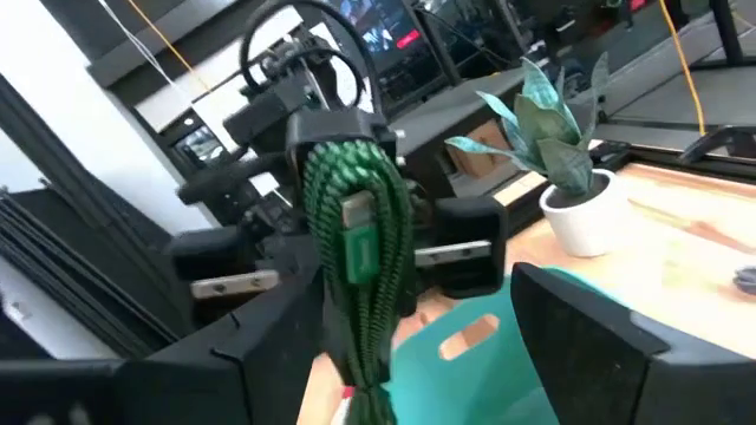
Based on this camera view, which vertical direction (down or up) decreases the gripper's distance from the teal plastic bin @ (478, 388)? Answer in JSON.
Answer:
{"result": "down"}
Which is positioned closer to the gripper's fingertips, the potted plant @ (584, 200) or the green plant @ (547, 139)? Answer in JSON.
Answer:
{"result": "green plant"}
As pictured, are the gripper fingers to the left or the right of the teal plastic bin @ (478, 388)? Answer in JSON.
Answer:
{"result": "left"}
